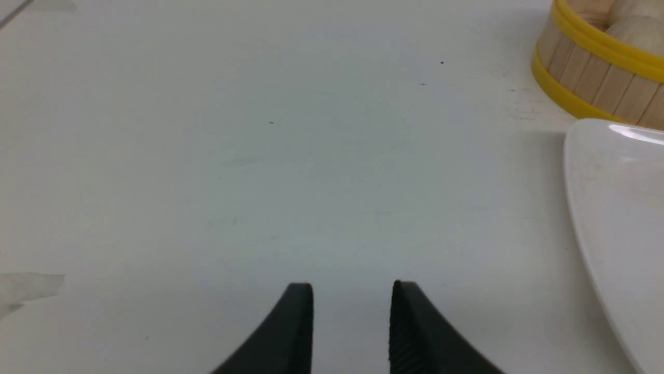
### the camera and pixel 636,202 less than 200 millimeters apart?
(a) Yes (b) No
b

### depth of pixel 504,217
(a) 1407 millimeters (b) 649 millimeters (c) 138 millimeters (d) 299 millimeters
d

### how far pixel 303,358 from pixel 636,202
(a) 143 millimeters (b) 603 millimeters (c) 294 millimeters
c

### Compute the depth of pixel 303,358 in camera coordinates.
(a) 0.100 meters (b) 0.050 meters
a

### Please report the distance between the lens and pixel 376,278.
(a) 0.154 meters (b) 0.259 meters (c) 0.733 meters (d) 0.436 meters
b

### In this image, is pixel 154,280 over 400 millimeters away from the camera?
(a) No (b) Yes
a

